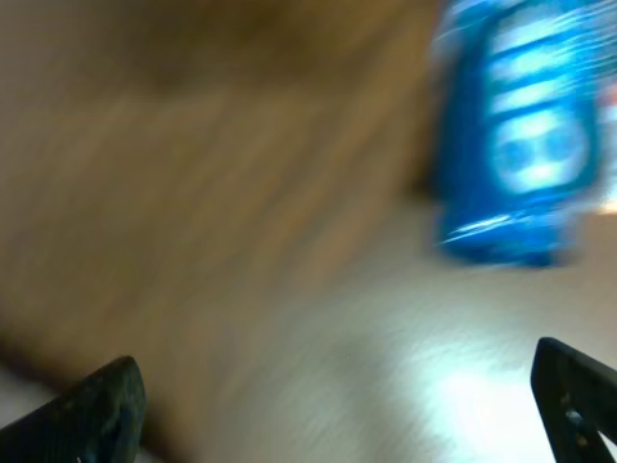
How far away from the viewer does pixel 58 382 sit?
0.728ft

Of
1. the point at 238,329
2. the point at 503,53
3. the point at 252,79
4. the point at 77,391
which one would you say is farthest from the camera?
the point at 238,329

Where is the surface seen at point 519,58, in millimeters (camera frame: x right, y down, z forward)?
(82, -67, 157)

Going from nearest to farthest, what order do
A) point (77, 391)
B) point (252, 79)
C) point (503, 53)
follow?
point (77, 391)
point (503, 53)
point (252, 79)

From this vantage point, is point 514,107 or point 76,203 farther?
point 76,203

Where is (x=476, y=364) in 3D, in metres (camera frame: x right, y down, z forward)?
(0.083, 0.066, 0.203)

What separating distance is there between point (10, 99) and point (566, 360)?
0.230 meters

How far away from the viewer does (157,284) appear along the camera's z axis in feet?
0.672

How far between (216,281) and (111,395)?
0.116 metres

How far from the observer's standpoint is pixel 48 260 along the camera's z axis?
0.676ft

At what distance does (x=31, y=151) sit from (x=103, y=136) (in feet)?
0.115

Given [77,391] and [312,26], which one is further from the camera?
[312,26]

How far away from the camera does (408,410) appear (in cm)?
21.1

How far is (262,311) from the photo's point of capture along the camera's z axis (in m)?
0.204

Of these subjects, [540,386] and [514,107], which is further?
[514,107]

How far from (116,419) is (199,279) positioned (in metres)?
0.117

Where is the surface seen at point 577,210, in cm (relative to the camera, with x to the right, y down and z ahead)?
(12.2, -1.0, 18.2)

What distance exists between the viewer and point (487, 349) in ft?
0.657

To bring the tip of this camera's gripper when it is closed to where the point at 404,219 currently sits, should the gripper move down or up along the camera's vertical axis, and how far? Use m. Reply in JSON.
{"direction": "up", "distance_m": 0.040}

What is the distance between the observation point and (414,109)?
7.00 inches

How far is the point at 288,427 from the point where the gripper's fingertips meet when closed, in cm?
14.2

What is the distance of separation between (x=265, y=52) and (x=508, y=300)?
0.158m

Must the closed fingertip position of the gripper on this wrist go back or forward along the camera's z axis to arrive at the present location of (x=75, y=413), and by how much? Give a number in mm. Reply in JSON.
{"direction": "back", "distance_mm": 20}

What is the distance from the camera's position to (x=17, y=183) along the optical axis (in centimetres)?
19.8

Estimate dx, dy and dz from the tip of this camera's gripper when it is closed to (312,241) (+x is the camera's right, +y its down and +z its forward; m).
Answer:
(-0.001, -0.030, 0.100)

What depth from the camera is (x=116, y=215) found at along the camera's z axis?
0.651 ft

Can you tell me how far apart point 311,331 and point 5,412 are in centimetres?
17.2
